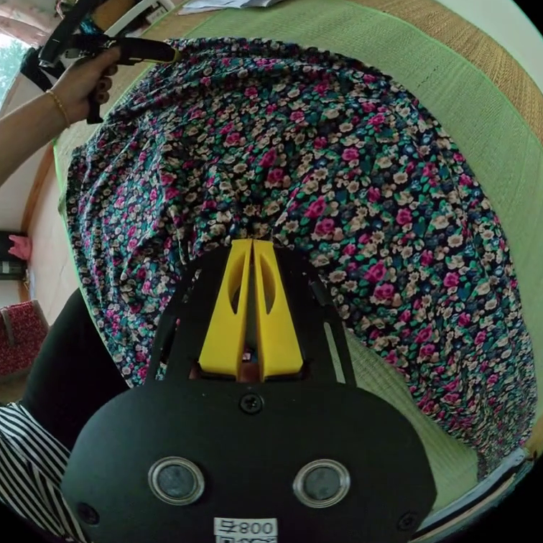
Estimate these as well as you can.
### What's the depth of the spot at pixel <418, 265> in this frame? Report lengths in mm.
128 millimetres

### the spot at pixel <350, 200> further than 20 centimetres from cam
no

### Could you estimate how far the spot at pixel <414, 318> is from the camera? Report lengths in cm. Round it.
13 centimetres

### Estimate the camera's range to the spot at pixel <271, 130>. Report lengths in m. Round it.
0.15 metres

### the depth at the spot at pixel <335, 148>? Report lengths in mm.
138 millimetres

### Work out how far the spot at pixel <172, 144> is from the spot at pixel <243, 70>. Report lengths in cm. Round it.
11 centimetres

